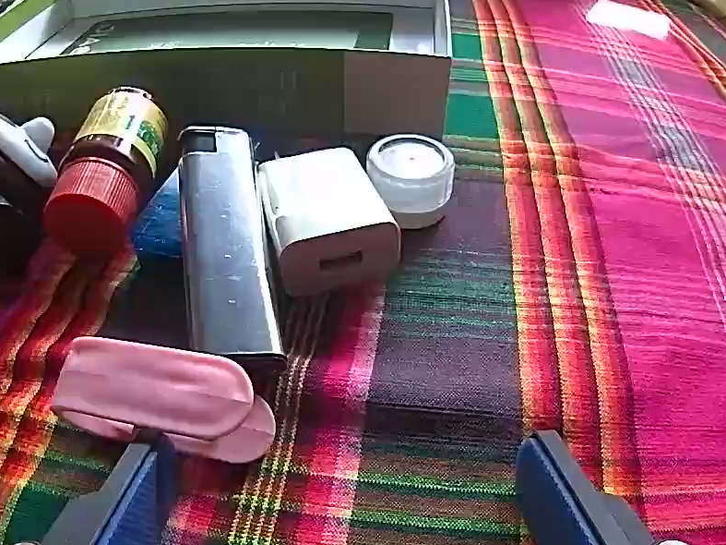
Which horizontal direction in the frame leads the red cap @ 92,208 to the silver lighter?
right

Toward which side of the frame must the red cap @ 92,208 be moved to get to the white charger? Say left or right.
right

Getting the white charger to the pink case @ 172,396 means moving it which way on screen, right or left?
left

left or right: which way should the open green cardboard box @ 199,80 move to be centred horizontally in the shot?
right

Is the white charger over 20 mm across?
yes

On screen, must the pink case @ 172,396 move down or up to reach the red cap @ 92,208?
up

